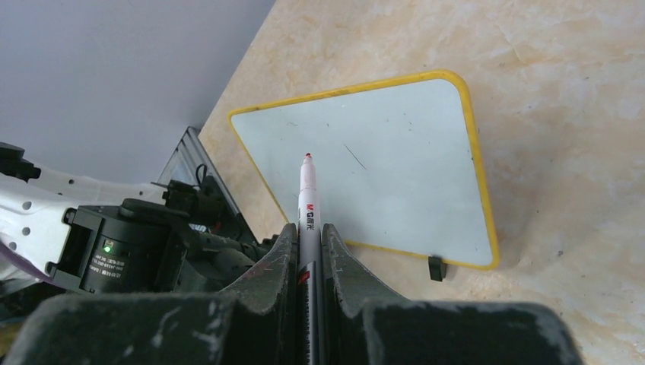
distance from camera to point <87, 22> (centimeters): 63.5
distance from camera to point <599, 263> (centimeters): 29.6
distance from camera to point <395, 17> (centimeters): 51.1
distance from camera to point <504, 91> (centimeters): 38.1
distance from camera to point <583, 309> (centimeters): 29.6
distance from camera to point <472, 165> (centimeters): 26.0
